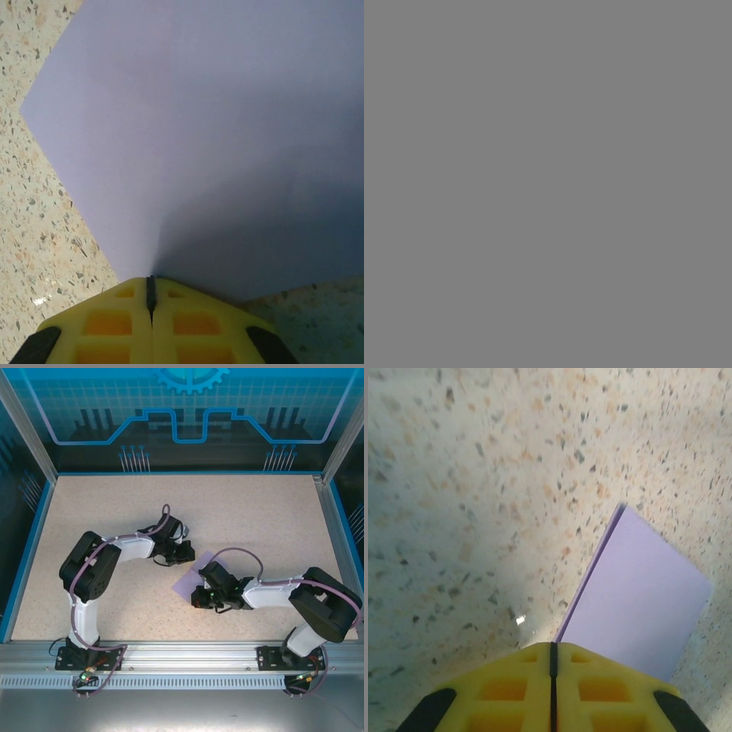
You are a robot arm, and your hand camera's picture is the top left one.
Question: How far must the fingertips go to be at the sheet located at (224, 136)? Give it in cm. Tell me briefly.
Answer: About 5 centimetres straight-line.

